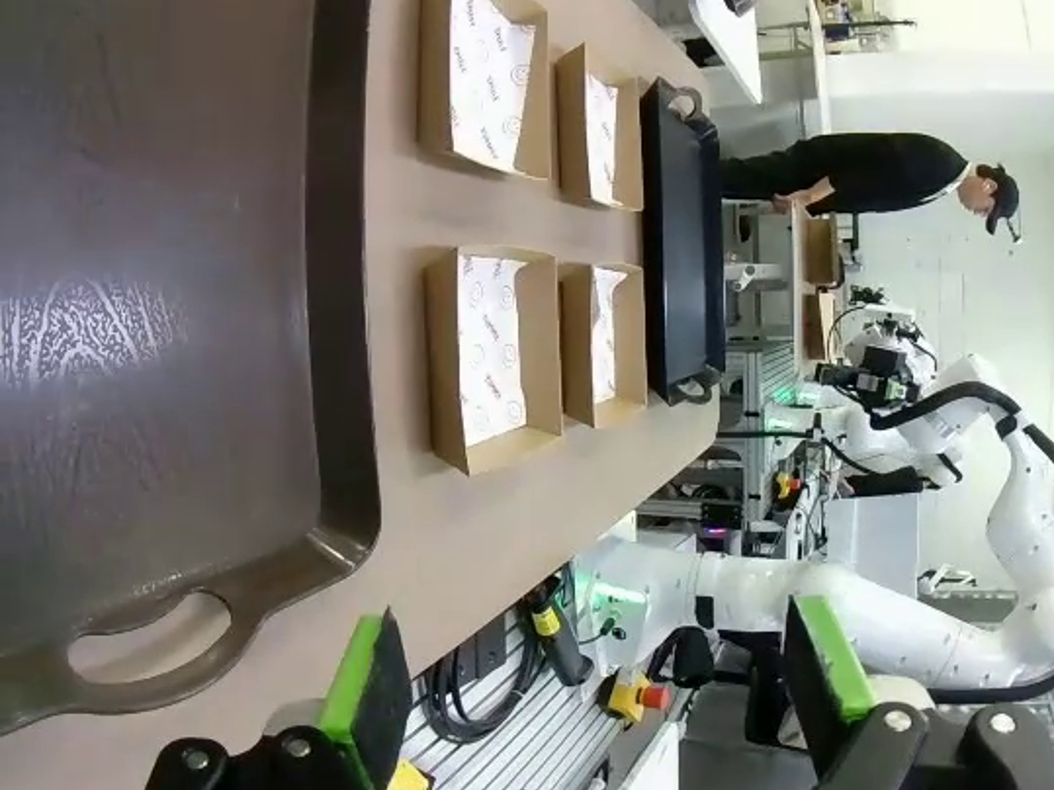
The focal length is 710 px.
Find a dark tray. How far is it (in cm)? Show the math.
Location: (685, 266)
Opposite edges: (678, 90), (687, 399)
Size in the image = √((687 - 678)² + (399 - 90)²) = 309 px
True size ≈ 40.6 cm
Distance from the camera = focal length × true size / size in the image = 710 × 40.6 / 309 = 93.3 cm
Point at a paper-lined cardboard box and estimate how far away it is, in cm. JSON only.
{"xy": [589, 296], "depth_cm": 59.0}
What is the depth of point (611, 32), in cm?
69.7
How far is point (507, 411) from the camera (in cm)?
52.4
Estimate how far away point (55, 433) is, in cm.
20.4
